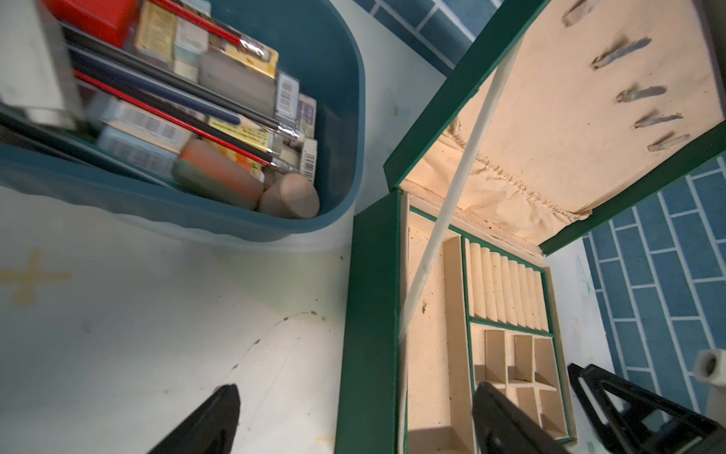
Quick one: is the lid at [613, 93] leftward of the tool tip? Reply YES or NO. -> NO
sideways and vertical correction to aim the gripper at the box at [565, 164]? Don't use digits. -> seventeen centimetres right, then five centimetres up
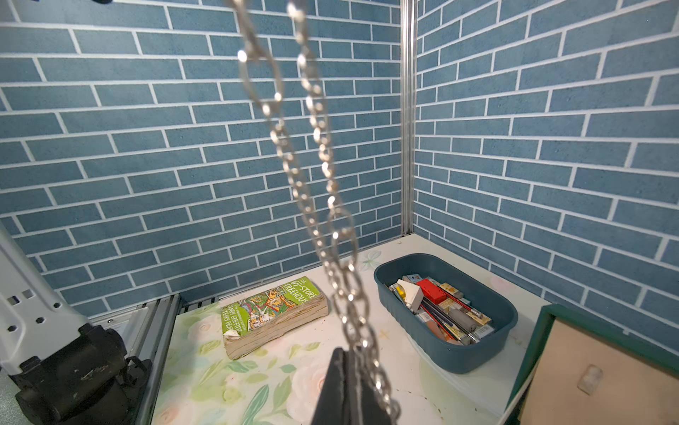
Quick one: is the green paperback book at [262, 316] leftward of the tool tip? Reply YES or NO. -> YES
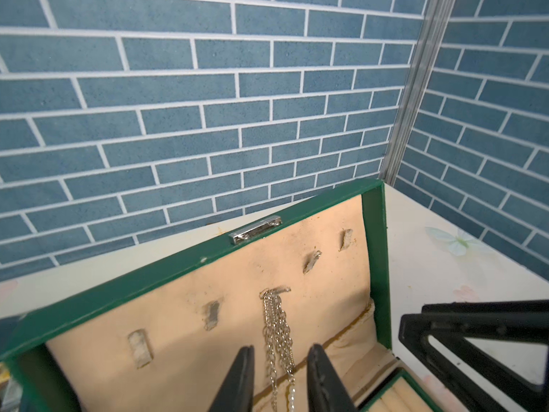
Quick one: is the silver latch at [256, 228] leftward of the tool tip? Reply YES or NO. -> YES
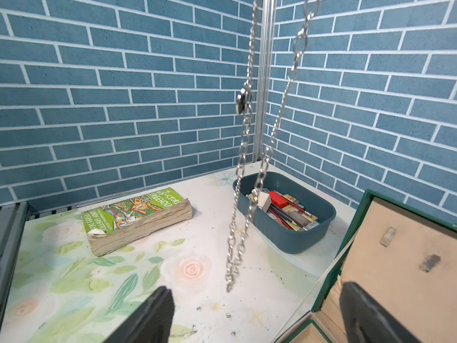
Quick one: is the box at [427, 288] leftward of the tool tip? Reply YES or NO. -> NO
